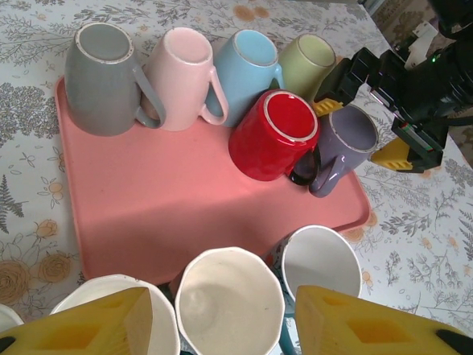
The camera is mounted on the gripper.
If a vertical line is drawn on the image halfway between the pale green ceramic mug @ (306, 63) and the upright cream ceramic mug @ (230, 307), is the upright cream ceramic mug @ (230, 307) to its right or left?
Left.

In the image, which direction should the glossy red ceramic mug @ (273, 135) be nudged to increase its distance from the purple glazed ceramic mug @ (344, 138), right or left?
Left.

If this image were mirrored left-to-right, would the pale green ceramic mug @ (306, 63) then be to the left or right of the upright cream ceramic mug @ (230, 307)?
Left.

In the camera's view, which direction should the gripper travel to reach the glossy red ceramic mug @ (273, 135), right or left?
Right.

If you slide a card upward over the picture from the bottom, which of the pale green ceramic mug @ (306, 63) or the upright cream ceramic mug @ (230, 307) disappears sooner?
The upright cream ceramic mug.

